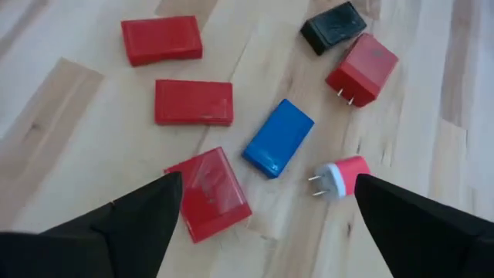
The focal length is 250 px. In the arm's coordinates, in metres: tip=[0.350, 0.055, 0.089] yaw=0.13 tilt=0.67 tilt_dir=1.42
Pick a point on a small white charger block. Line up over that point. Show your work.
Small white charger block: at (335, 174)
Where the gripper would land: (238, 195)
Error right in the image ≈ 0.077 m
Error up in the image ≈ 0.017 m
Image right, in the arm's axes = (cos(yaw), sin(yaw)) = (cos(0.13), sin(0.13)) = (0.992, 0.130)
Image up, in the arm's axes = (-sin(yaw), cos(yaw)) = (-0.130, 0.992)
Move = error right × image right + error up × image up = 0.077 × (0.992, 0.130) + 0.017 × (-0.130, 0.992) = (0.074, 0.027) m
New position = tip + move = (0.350, 0.055) + (0.074, 0.027) = (0.424, 0.082) m
Length of the move = √(0.074² + 0.027²) = 0.079 m
Lined up to begin with (within 0.02 m)? 0.079 ≥ 0.02, so no
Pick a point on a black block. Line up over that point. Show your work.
Black block: at (336, 24)
Where the gripper would land: (238, 195)
Error right in the image ≈ 0.100 m
Error up in the image ≈ 0.172 m
Image right, in the arm's axes = (cos(yaw), sin(yaw)) = (cos(0.13), sin(0.13)) = (0.992, 0.130)
Image up, in the arm's axes = (-sin(yaw), cos(yaw)) = (-0.130, 0.992)
Move = error right × image right + error up × image up = 0.100 × (0.992, 0.130) + 0.172 × (-0.130, 0.992) = (0.077, 0.184) m
New position = tip + move = (0.350, 0.055) + (0.077, 0.184) = (0.427, 0.239) m
Length of the move = √(0.077² + 0.184²) = 0.199 m
Lined up to begin with (within 0.02 m)? 0.199 ≥ 0.02, so no
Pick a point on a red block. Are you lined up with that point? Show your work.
Red block: at (160, 38)
Where the gripper would land: (238, 195)
Error right in the image ≈ -0.067 m
Error up in the image ≈ 0.128 m
Image right, in the arm's axes = (cos(yaw), sin(yaw)) = (cos(0.13), sin(0.13)) = (0.992, 0.130)
Image up, in the arm's axes = (-sin(yaw), cos(yaw)) = (-0.130, 0.992)
Move = error right × image right + error up × image up = -0.067 × (0.992, 0.130) + 0.128 × (-0.130, 0.992) = (-0.083, 0.118) m
New position = tip + move = (0.350, 0.055) + (-0.083, 0.118) = (0.267, 0.173) m
Length of the move = √((-0.083)² + 0.118²) = 0.144 m
Lined up (within 0.02 m)? 0.144 ≥ 0.02, so no
